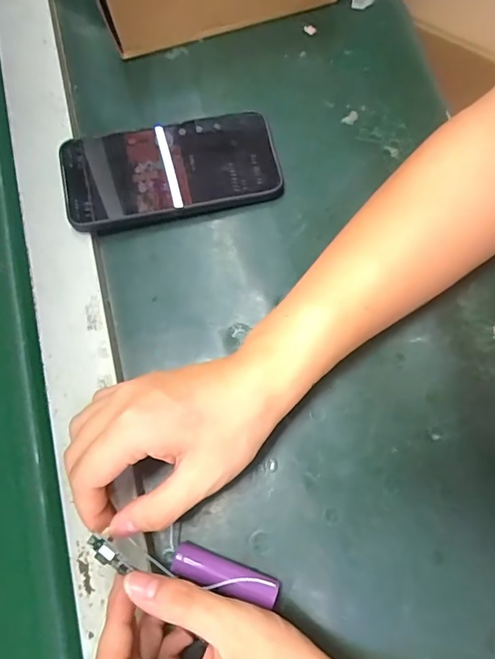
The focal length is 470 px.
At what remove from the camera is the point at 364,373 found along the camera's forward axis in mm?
332

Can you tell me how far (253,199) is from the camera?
0.37 m

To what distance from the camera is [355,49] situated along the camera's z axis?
40.8 cm

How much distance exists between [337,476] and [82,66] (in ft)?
1.29

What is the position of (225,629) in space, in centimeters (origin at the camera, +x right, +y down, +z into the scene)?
(-1.1, 15.1, 23.3)

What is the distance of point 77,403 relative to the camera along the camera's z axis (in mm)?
325

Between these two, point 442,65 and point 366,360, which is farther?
point 442,65

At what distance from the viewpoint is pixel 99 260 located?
356mm

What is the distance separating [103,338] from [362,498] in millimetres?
209

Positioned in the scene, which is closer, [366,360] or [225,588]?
[225,588]

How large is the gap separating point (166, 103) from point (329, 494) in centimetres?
33.2

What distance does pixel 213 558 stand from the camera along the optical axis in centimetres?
28.8

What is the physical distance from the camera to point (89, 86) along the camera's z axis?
1.338 feet

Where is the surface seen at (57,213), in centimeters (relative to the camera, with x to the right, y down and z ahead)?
(-14.2, -8.7, 36.0)

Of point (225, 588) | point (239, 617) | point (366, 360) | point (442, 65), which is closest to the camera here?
point (239, 617)

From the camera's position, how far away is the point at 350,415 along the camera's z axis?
1.057ft

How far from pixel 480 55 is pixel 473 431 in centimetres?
89.4

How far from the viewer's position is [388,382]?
32.9 centimetres

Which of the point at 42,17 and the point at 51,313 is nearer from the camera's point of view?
the point at 51,313

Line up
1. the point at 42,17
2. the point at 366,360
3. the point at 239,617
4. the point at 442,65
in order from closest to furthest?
the point at 239,617
the point at 366,360
the point at 42,17
the point at 442,65

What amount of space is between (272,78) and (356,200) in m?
0.13

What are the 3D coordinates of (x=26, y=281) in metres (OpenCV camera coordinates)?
(-0.164, -0.035, 0.356)

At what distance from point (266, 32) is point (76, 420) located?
0.36 metres
